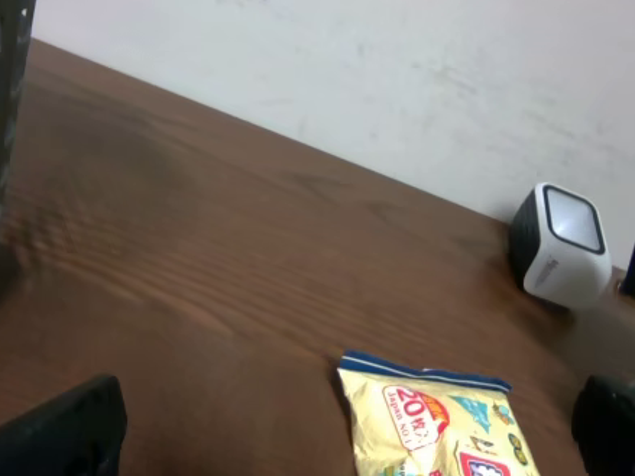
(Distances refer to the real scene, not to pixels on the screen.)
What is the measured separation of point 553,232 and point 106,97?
0.50 metres

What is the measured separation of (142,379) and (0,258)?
126mm

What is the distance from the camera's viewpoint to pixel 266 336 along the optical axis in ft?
1.08

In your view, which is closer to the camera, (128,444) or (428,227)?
(128,444)

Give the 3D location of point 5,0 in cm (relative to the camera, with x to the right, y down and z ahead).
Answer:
(-10.7, -8.2, 16.6)

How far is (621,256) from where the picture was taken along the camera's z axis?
24.81 inches

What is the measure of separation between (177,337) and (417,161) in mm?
404

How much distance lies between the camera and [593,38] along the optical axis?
50.4cm

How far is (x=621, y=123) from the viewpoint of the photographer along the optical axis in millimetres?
544

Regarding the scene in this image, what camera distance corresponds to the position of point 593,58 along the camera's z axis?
51.4 cm

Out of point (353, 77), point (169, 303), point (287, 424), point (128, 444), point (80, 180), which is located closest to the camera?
point (128, 444)

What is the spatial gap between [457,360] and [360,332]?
0.274ft

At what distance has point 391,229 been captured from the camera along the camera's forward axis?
50.5 cm

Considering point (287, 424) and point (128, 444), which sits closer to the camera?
point (128, 444)

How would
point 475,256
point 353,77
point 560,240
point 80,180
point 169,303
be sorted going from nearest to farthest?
point 169,303 < point 80,180 < point 560,240 < point 475,256 < point 353,77

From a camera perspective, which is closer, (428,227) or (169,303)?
(169,303)

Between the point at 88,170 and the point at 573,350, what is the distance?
1.548 feet

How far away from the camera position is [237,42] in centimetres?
55.8

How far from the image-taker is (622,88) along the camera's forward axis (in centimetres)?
52.5

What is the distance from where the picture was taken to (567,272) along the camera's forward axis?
468 mm

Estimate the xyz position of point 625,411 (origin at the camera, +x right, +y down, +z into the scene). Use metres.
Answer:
(0.051, 0.029, 0.075)

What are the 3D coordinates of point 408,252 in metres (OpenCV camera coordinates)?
(0.094, 0.015, 0.479)

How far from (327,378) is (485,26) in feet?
1.40
